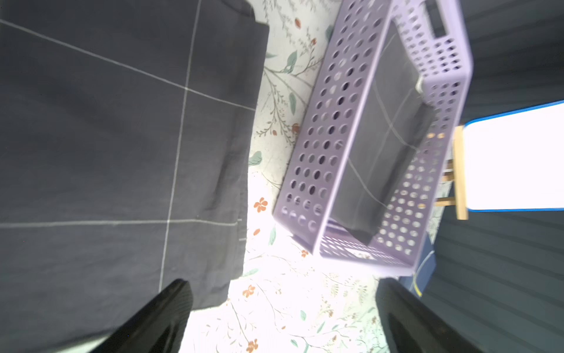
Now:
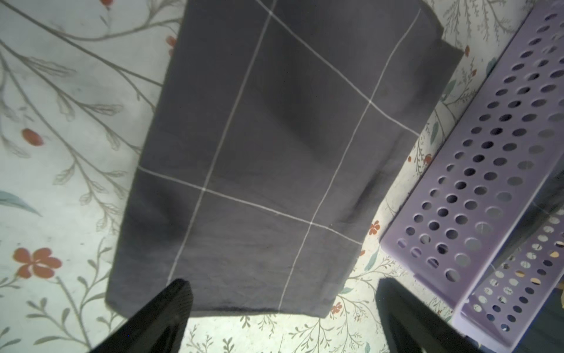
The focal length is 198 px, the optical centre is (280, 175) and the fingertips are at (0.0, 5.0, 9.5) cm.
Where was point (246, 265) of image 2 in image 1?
[93, 286]
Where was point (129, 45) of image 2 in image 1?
out of view
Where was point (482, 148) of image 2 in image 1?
[327, 107]
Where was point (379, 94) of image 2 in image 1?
[194, 80]
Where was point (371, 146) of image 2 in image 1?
[212, 132]
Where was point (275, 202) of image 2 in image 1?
[107, 213]
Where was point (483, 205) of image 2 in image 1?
[328, 157]
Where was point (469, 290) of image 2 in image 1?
[320, 233]
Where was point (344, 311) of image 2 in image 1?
[260, 291]
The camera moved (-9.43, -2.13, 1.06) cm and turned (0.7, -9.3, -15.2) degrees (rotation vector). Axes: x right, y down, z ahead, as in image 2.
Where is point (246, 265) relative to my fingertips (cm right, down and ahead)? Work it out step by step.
Same point in image 1: (93, 286)
Lens distortion: small
Corrected for the turn = (93, 286) rotated by (-0.7, 9.3, 15.2) degrees = (126, 232)
Shift in x = 126 - 246 = -120 px
Pixels from centre = 126 - 280 = -154 px
Depth = (focal length × move right - pixels from centre × move ahead) / shift = (198 × (-9.43) - (-154) × 1.06) / (-120) = (-1867.14 - (-163.24)) / (-120) = -1703.9 / (-120) = 14.2 cm
Right of the camera ≈ -2.5 cm
Down from the camera ≈ 6.0 cm
From the fingertips = (right, down, depth) - fingertips = (-2.5, 6.0, 14.2) - (0.0, 5.0, 9.5) = (-2.5, 1.0, 4.7) cm
Between the fingers? no
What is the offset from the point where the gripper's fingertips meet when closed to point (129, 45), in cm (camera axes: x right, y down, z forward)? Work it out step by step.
Same point in image 1: out of view, so can't triangulate
Estimated depth ≈ 9.8 cm
Right of the camera ≈ -7.6 cm
Down from the camera ≈ -6.1 cm
From the fingertips = (right, down, depth) - fingertips = (-7.6, -6.1, 9.8) - (0.0, 5.0, 9.5) = (-7.6, -11.1, 0.3) cm
Between the fingers? no
